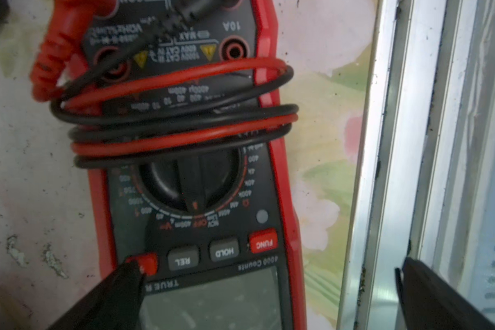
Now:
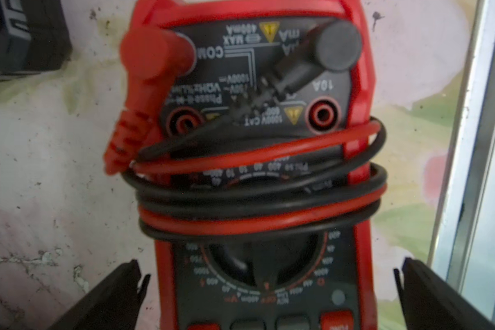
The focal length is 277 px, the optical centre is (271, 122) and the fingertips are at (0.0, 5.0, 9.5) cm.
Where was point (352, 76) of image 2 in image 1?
[255, 17]
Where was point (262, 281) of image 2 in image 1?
[191, 201]
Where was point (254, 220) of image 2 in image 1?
[176, 135]
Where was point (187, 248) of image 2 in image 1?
[121, 180]
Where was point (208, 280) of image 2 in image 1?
[142, 209]
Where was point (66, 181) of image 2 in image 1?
[0, 147]
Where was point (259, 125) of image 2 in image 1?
[179, 61]
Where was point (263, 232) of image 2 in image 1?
[185, 147]
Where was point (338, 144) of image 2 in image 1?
[248, 73]
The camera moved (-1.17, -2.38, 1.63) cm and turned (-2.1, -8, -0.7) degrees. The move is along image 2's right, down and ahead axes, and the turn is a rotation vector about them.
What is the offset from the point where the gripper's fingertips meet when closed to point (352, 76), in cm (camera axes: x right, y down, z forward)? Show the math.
In image 1: (255, 17)
Lens distortion: small, but non-square pixels can throw off triangulation
Depth ≈ 7.7 cm
Right of the camera = (x − centre x) × depth ÷ focal length = (352 − 271) × 7.7 ÷ 277 = 2.3 cm
Down from the camera = (y − centre y) × depth ÷ focal length = (76 − 122) × 7.7 ÷ 277 = -1.3 cm
From the fingertips = (right, down, depth) − fingertips = (2.3, -1.3, 7.7) − (0.0, 5.0, 9.5) = (2.3, -6.3, -1.8) cm
Between the fingers? no
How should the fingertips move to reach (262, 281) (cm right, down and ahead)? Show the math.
In image 1: (191, 201)
Lens distortion: small
With the camera's turn undone = (191, 201) rotated by (2.1, 8, 0.7) degrees = (231, 187)
Parallax in y = 187 − 281 = -94 px
Pixels from centre = 187 − 122 = 65 px
Depth = (focal length × move down − pixels from centre × move ahead) ÷ parallax = (277 × (-2.38) − 65 × 1.63) ÷ (-94) = (-659.26 − 105.95) ÷ (-94) = -765.21 ÷ (-94) = 8.1 cm
Right of the camera ≈ -0.3 cm
Down from the camera ≈ 4.4 cm
From the fingertips = (right, down, depth) − fingertips = (-0.3, 4.4, 8.1) − (0.0, 5.0, 9.5) = (-0.3, -0.6, -1.4) cm
Between the fingers? maybe
